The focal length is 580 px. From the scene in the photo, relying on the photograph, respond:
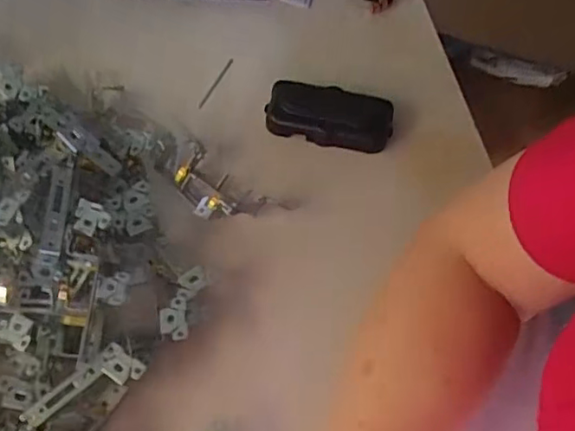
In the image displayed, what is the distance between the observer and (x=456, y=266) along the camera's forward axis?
0.366 meters

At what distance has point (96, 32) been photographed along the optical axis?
24.32 inches

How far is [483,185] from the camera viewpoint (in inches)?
15.19

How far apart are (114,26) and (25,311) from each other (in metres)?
0.336

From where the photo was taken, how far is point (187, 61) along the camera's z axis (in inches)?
25.08

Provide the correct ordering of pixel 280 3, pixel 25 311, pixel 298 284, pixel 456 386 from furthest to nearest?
pixel 280 3
pixel 298 284
pixel 25 311
pixel 456 386

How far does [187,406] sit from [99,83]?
0.980 ft

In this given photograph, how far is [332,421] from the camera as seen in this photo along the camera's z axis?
372 millimetres

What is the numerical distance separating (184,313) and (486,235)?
0.211 m

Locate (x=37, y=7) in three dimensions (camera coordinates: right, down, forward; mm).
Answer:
(-252, -210, 593)

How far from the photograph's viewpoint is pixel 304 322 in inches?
16.91

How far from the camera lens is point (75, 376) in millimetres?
386

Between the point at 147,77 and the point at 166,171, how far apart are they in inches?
8.63

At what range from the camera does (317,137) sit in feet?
1.635

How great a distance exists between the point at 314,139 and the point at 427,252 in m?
0.166

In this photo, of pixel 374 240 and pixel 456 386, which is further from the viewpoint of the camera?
pixel 374 240

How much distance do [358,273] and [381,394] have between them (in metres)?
0.117

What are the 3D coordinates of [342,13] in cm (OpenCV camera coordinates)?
(5.5, -20.0, 57.5)

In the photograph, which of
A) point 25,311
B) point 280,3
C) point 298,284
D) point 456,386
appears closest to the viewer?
point 456,386

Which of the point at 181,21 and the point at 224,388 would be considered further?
the point at 181,21

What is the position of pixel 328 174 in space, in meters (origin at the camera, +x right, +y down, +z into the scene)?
(0.035, -0.035, 0.492)

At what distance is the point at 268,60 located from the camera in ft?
1.981

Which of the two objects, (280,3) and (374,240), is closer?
(374,240)
